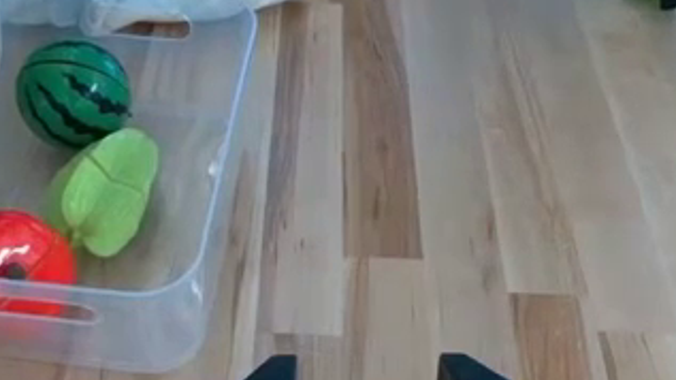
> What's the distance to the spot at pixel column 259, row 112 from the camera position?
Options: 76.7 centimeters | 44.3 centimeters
44.3 centimeters
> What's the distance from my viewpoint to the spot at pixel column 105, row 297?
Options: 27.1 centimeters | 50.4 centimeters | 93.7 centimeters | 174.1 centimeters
27.1 centimeters
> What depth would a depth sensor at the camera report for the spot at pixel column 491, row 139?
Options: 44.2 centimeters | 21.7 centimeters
44.2 centimeters
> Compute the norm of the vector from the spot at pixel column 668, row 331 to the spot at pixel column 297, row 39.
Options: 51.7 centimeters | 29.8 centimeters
29.8 centimeters
